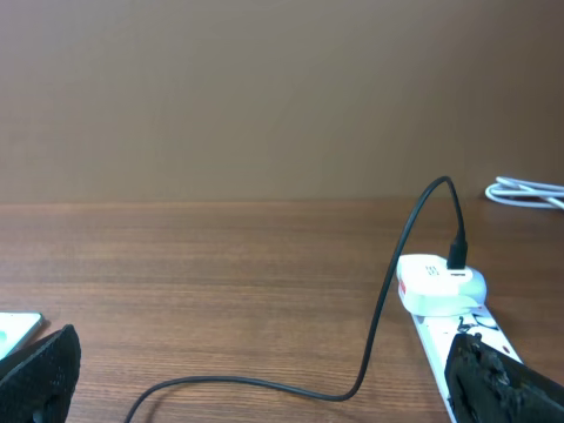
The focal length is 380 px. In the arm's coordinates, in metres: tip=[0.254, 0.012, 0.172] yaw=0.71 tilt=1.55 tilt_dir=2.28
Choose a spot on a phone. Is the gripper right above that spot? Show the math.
Phone: pixel (0, 330)
Spot straight below the gripper: below the picture
Offset right in the picture ≈ -0.264 m
Offset up in the picture ≈ 0.208 m
Picture right, in the arm's axes = (cos(yaw), sin(yaw)) = (cos(0.71), sin(0.71)) = (0.758, 0.652)
Picture up, in the arm's axes = (-sin(yaw), cos(yaw)) = (-0.652, 0.758)
Move = offset right × picture right + offset up × picture up = -0.264 × (0.758, 0.652) + 0.208 × (-0.652, 0.758) = (-0.336, -0.014) m
Target = tip + move = (0.254, 0.012) + (-0.336, -0.014) = (-0.082, -0.002) m
Length of the move = √((-0.336)² + (-0.014)²) = 0.336 m
Lined up (within 0.02 m)? 0.336 ≥ 0.02, so no
